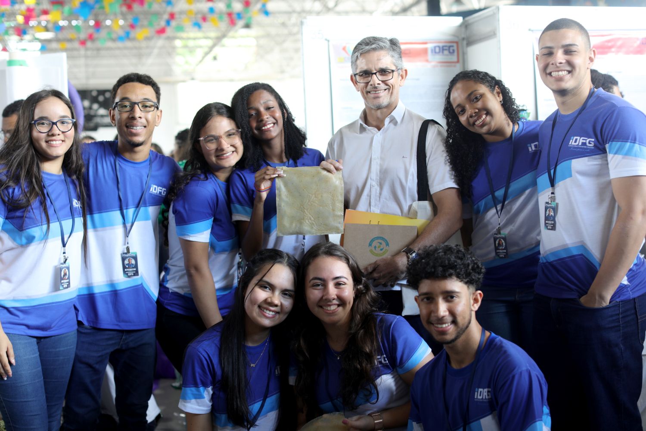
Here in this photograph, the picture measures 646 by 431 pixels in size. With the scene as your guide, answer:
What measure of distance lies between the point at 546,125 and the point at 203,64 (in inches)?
736

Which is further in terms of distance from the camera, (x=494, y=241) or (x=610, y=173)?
(x=494, y=241)

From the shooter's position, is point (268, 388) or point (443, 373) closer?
point (443, 373)

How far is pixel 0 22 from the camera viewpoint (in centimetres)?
1252

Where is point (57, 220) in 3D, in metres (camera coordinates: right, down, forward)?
(-1.26, 0.02, 2.37)

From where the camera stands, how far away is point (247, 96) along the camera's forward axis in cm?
263

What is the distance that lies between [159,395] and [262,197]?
9.30 feet

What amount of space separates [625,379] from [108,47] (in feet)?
58.8

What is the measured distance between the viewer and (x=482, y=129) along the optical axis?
2520mm

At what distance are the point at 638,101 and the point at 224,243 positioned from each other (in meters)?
3.28

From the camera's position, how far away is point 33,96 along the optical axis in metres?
2.43

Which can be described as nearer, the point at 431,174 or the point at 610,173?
the point at 610,173

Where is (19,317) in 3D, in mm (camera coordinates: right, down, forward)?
(-1378, 460, 2254)

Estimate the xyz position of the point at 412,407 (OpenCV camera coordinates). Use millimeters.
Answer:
(357, 768, 1985)

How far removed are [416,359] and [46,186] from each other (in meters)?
1.90

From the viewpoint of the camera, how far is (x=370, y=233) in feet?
8.02

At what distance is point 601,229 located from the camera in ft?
6.93

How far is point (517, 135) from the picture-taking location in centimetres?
256

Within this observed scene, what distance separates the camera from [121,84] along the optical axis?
2693 mm

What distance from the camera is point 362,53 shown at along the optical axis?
256cm

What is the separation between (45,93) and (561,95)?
2477mm
